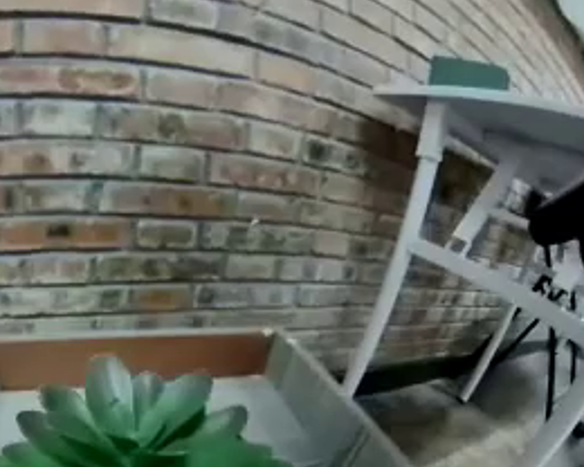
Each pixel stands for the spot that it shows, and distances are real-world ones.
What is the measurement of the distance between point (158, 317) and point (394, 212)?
60.4cm

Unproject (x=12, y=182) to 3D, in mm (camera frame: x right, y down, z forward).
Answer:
(-387, -104, 399)

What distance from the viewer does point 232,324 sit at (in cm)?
70.2

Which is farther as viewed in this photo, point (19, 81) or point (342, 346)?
point (342, 346)

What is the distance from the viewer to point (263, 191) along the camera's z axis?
0.664 meters

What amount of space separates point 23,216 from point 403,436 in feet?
3.508

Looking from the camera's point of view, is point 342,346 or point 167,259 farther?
point 342,346

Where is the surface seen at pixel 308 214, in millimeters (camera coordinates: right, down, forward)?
(34, -38, 739)

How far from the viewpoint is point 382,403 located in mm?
1042

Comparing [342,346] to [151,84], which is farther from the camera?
[342,346]

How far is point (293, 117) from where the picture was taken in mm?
664

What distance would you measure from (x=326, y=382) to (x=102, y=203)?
0.418 m

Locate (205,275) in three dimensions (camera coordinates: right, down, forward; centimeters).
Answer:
(-15.7, 7.4, 63.3)

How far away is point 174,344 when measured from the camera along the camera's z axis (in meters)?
0.316

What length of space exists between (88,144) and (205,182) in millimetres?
202

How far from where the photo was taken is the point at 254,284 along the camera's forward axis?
70.5 cm

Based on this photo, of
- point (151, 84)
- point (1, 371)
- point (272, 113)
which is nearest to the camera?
point (1, 371)

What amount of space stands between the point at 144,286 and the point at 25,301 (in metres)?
0.214

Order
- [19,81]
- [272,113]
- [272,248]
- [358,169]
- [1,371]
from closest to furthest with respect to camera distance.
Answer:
[1,371] < [19,81] < [272,113] < [272,248] < [358,169]

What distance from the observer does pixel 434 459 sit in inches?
33.79

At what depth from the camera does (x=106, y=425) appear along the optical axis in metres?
0.073

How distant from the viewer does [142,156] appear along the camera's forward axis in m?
0.517

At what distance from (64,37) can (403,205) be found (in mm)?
773
